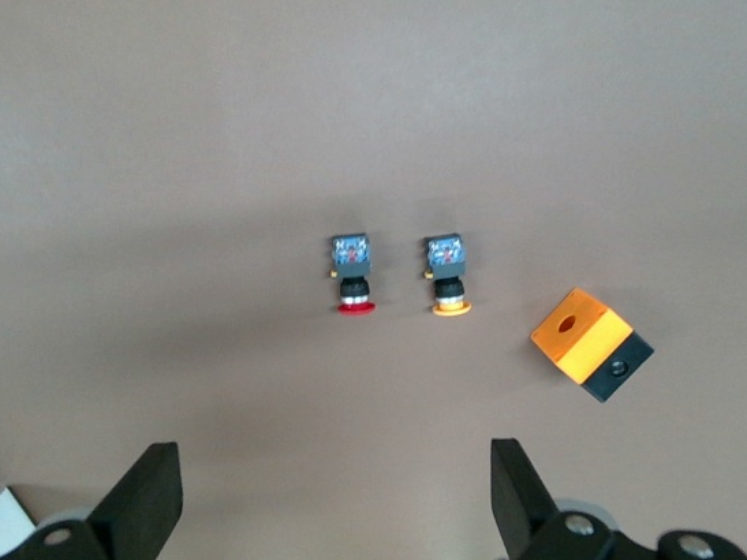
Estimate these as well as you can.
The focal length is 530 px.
The approach depth from the fingertips to the red-capped button seen at (354, 280) is about 35 centimetres.
From the fingertips, the distance to the yellow-capped button seen at (447, 276) comes to 36 centimetres.
Ignoring sideways offset, the orange cube seen at (586, 342) is ahead of the fingertips along the gripper's axis by 32 centimetres.
